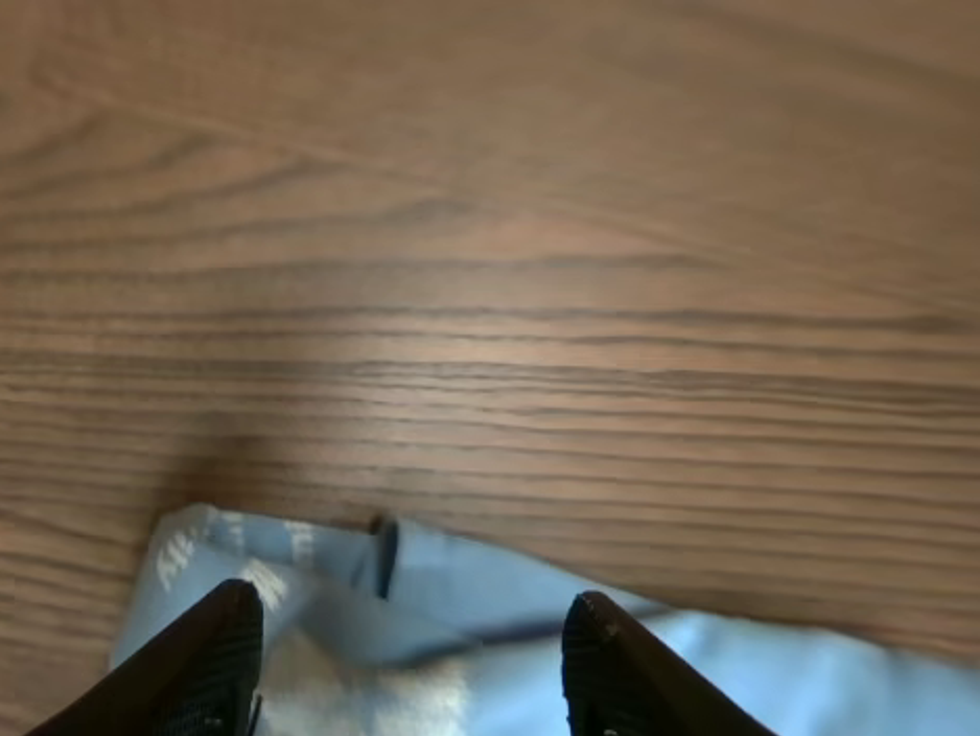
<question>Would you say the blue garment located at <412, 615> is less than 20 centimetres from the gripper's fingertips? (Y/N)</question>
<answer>Y</answer>
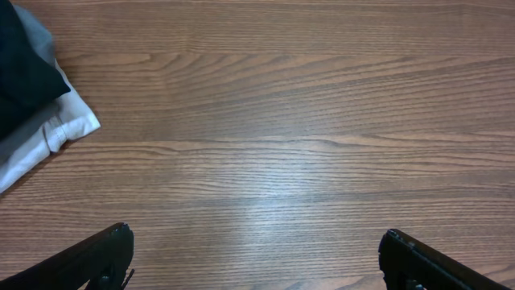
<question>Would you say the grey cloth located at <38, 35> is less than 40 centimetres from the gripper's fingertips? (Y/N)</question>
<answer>Y</answer>
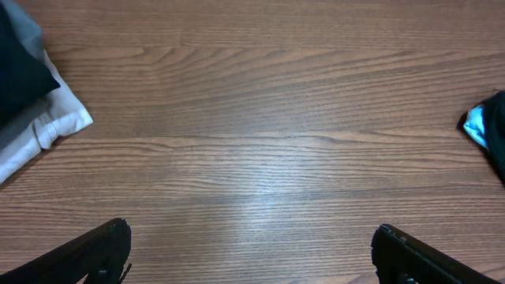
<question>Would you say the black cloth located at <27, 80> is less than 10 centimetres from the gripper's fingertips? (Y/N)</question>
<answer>N</answer>
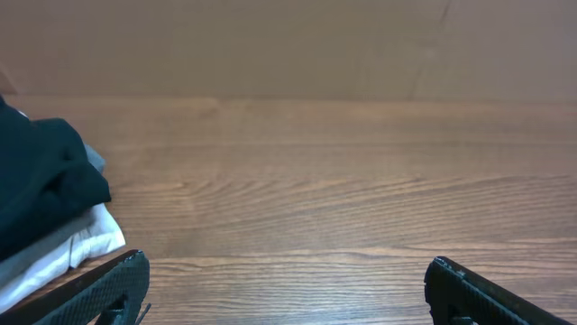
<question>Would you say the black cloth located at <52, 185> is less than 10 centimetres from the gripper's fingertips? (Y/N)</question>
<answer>N</answer>
